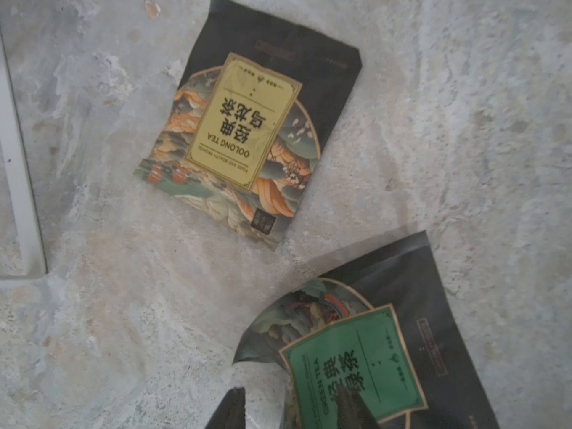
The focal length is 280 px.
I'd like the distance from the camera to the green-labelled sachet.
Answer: 10.9 cm from the camera.
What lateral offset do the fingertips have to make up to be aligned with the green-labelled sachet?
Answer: For the green-labelled sachet: 2.7 cm right.
